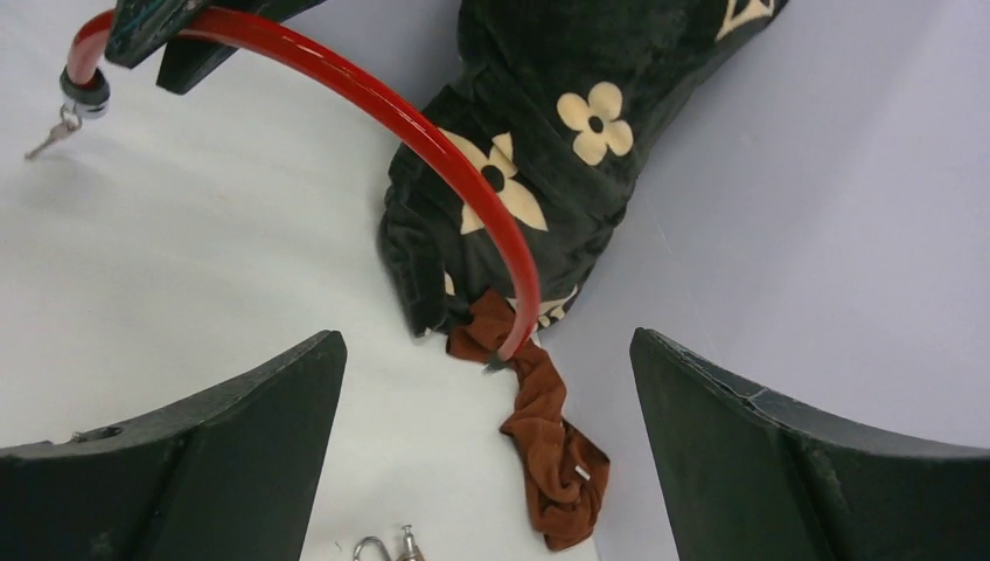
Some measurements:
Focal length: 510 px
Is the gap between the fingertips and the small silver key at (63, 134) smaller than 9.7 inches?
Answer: No
